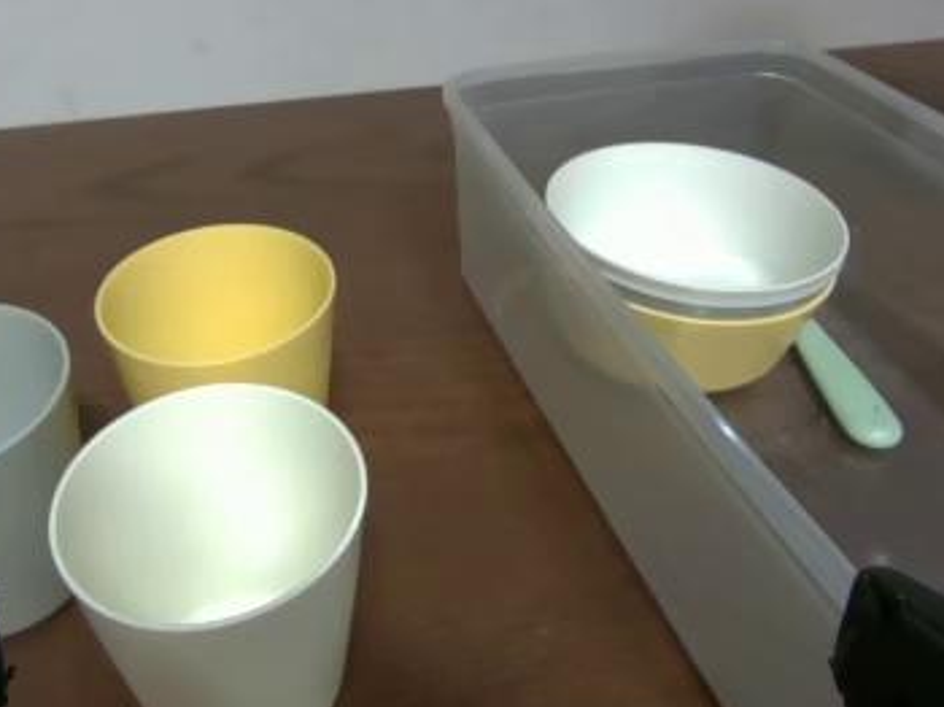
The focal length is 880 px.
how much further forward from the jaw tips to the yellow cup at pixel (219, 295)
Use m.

About 0.215 metres

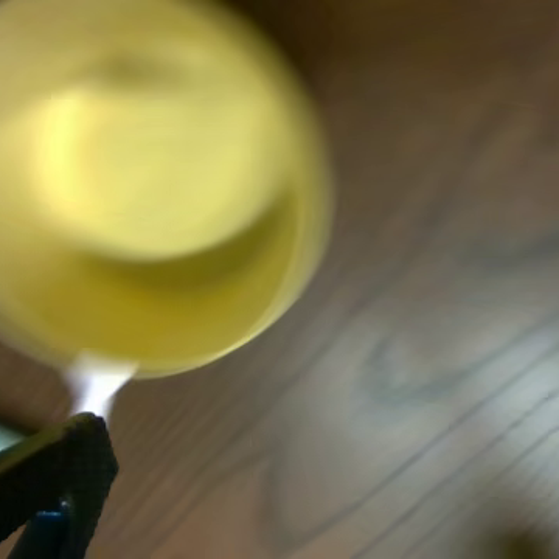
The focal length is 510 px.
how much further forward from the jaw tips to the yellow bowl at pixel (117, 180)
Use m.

About 0.122 metres

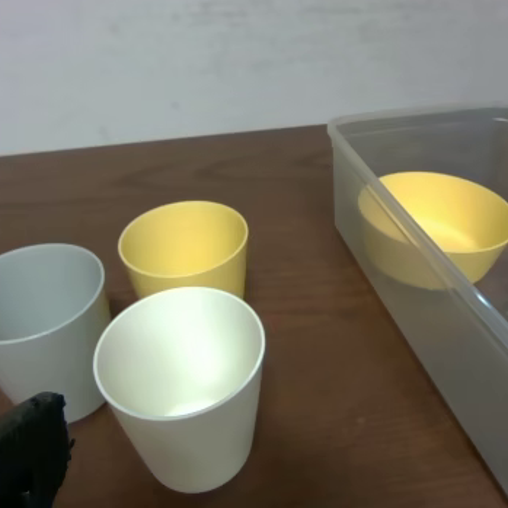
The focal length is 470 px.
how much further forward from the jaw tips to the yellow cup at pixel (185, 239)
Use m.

About 0.215 metres

